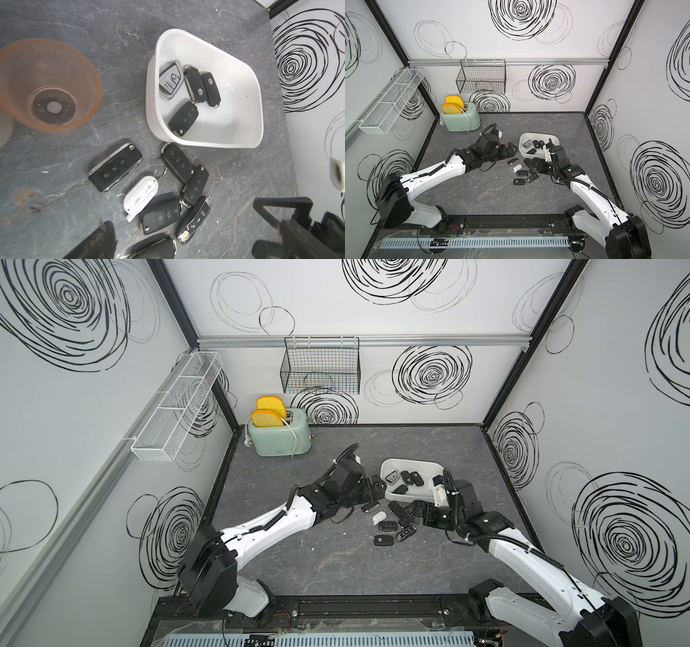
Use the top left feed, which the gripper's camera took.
Q1. Find the gripper displacement, left-right and up-down in the camera view, that aligns it with the orange cup at (43, 84).
A1. It needs 17.6 centimetres left and 4.0 centimetres up.

Q2. Approach-axis distance from fingertips to the orange cup at (43, 84), please.
A2. About 13.8 centimetres, forward only.

